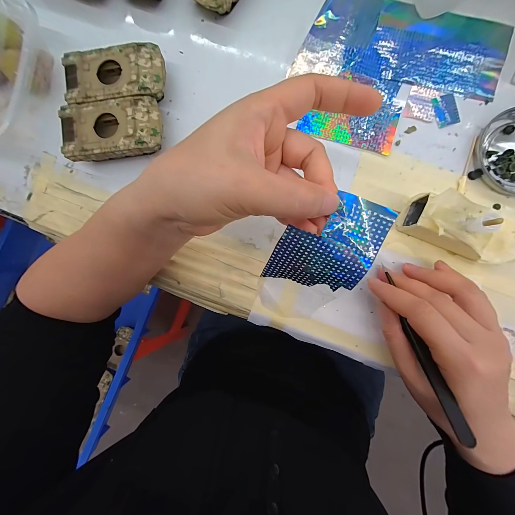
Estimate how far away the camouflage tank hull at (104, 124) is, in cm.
23.0
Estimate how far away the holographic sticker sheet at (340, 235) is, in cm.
15.2
